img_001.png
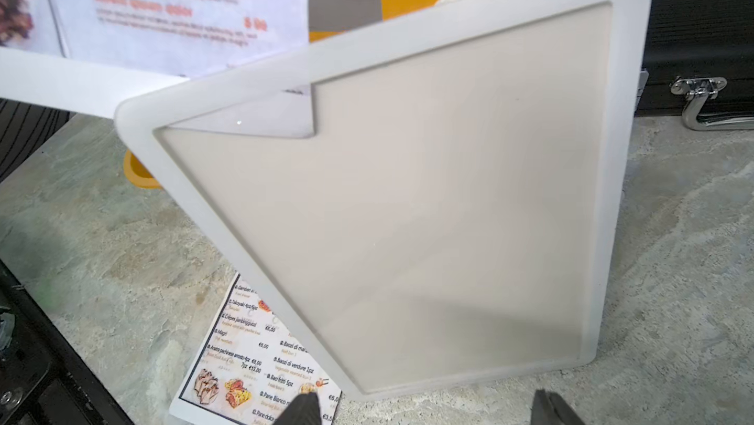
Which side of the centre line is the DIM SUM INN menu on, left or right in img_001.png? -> left
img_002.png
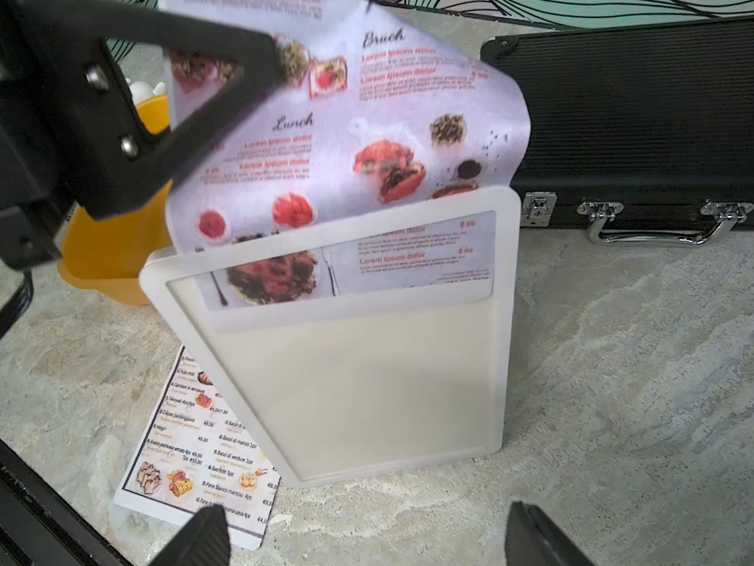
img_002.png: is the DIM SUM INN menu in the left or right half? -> left
